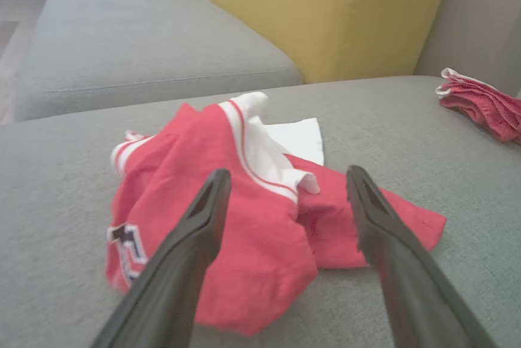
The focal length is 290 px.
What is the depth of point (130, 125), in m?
0.331
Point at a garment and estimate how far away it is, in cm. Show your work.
Pixel: (512, 117)
Opposite edges: (498, 140), (514, 98)
Apparent span = sqrt((514 - 498)^2 + (140 - 98)^2) = 45 px
Real span: about 5.8 cm
Depth = focal length * real span / apparent span = 290 * 5.8 / 45 = 37.4 cm
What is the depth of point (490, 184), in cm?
32.2
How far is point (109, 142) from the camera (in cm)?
29.8
